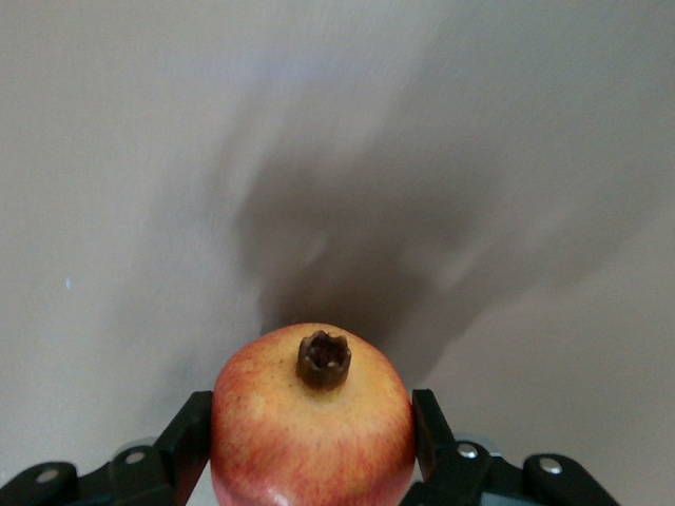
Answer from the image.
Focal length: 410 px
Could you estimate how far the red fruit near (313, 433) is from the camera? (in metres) About 0.119 m.
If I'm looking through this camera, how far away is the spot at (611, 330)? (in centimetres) About 17.1 cm from the camera.
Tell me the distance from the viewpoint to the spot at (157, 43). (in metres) I'd estimate 0.135 m.
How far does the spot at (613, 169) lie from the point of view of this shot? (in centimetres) I'd estimate 14.4 cm.
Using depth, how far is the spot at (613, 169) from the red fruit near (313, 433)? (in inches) ~5.4 in
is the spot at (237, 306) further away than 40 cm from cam nope
